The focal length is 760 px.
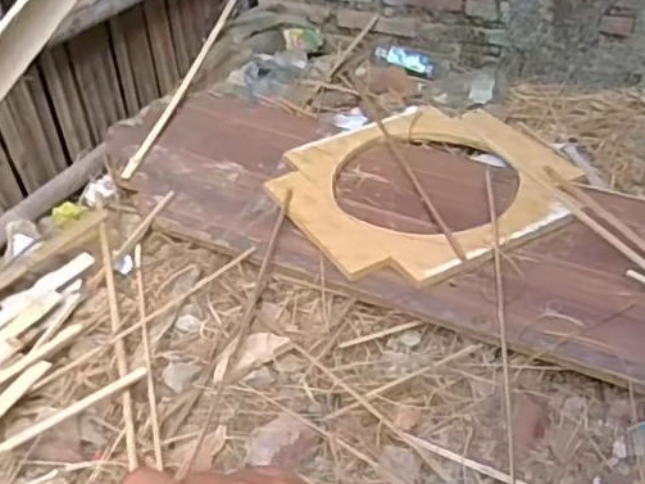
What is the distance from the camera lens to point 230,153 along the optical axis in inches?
58.79

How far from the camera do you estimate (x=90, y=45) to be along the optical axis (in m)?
1.504

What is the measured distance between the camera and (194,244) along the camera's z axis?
1.319 meters

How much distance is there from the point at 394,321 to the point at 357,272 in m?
0.099

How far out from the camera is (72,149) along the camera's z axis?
1505mm

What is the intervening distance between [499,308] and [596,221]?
236 millimetres

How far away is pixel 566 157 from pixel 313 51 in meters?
0.724

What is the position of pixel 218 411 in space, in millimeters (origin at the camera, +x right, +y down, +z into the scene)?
(-142, 232, 1052)

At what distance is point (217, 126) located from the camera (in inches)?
61.77

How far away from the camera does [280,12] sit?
190.2 cm

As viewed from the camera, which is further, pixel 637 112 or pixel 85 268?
pixel 637 112

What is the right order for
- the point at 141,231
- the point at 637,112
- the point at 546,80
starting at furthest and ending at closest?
the point at 546,80 > the point at 637,112 > the point at 141,231

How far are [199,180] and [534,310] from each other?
67.6cm

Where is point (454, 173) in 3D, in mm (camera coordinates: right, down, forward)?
(239, -123, 1365)

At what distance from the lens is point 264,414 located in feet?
3.476

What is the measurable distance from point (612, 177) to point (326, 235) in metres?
0.540

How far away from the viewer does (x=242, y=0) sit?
1888 mm

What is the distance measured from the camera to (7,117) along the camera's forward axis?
1.364 meters

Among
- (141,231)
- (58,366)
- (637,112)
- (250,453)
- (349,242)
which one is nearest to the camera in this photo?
(250,453)

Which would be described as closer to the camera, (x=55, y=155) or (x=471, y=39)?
(x=55, y=155)

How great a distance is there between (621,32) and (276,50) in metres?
0.772

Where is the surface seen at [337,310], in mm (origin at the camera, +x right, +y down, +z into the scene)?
(24, 104, 1167)

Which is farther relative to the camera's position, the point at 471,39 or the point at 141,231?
the point at 471,39
